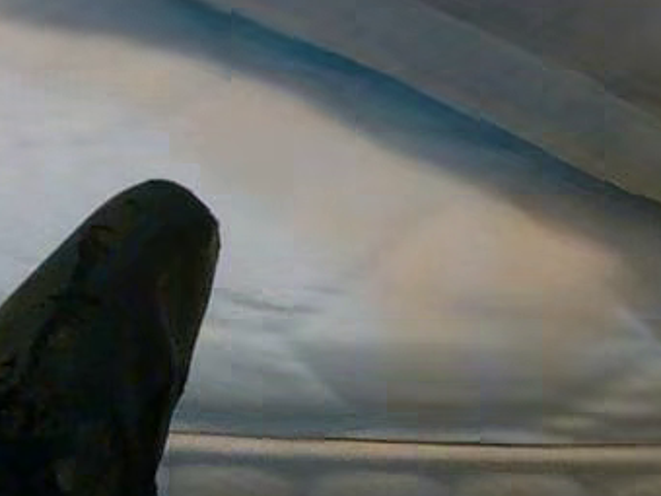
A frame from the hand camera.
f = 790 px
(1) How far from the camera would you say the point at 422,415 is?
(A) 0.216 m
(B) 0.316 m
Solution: B
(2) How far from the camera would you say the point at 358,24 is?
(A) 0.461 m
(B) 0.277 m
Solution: B
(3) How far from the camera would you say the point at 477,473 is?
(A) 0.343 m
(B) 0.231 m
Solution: A
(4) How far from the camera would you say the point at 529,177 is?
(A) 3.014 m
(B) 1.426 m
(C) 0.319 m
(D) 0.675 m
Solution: C
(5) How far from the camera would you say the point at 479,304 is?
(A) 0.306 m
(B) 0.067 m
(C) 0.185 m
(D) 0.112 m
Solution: A
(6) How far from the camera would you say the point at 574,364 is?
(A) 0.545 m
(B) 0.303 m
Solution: B
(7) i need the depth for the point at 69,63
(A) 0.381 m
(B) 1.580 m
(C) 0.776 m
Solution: A
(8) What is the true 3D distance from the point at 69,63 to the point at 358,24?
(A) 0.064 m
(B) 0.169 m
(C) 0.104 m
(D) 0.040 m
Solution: B
